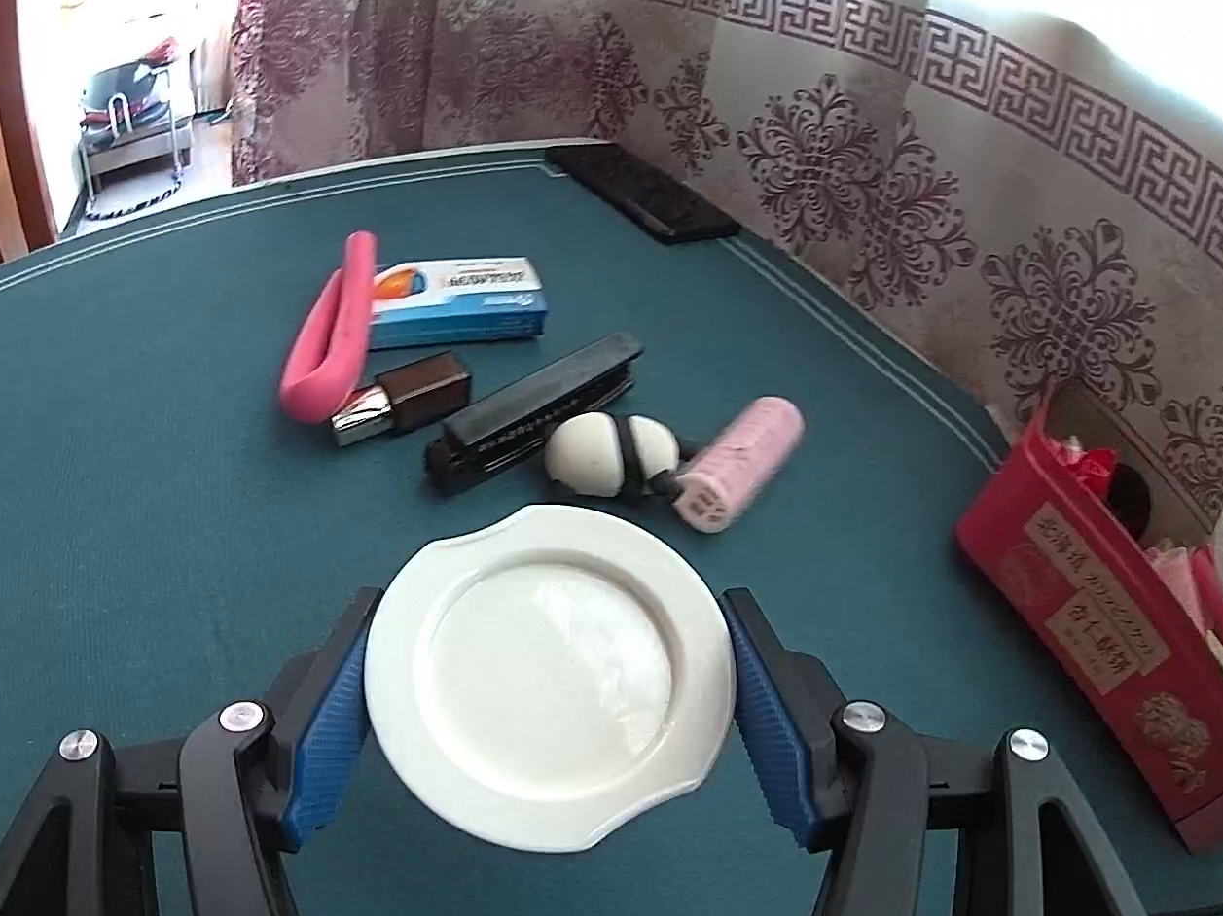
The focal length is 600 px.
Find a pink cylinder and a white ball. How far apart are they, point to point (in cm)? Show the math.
Pink cylinder: pixel (739, 462), depth ≈ 21.6 cm
White ball: pixel (613, 454), depth ≈ 21.2 cm
Gap in the image plane ≈ 4.8 cm
Depth gap = 21.6 - 21.2 = 0.4 cm
Straight-line distance = sqrt(gap in the image plane^2 + depth gap^2) = sqrt(4.8^2 + 0.4^2) = 4.8 cm
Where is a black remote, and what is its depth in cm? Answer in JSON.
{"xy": [642, 195], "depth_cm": 42.4}
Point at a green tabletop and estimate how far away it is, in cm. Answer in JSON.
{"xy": [57, 536], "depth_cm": 17.3}
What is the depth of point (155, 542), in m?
0.183
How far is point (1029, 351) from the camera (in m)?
0.290
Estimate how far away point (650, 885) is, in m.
0.130
